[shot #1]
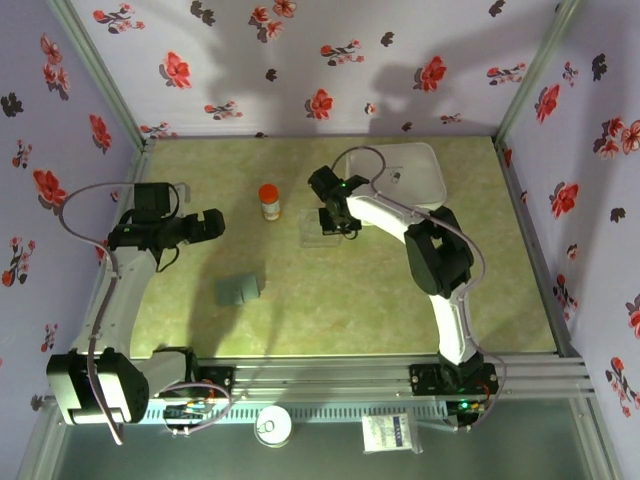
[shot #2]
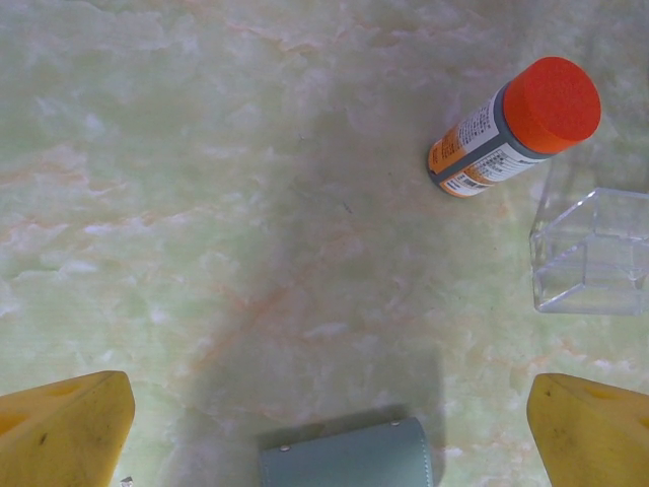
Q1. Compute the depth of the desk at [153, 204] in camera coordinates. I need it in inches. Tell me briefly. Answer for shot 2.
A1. The desk at [153, 204] is at a depth of 10.2 inches.

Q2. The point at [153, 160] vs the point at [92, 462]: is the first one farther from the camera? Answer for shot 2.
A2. Yes.

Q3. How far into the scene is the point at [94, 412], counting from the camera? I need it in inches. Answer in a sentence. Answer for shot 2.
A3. From the lens, the point at [94, 412] is about 3.2 inches away.

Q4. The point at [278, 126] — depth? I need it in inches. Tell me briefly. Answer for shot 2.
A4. The scene depth at the point at [278, 126] is 11.4 inches.

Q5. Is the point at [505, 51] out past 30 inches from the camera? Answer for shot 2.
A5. No.

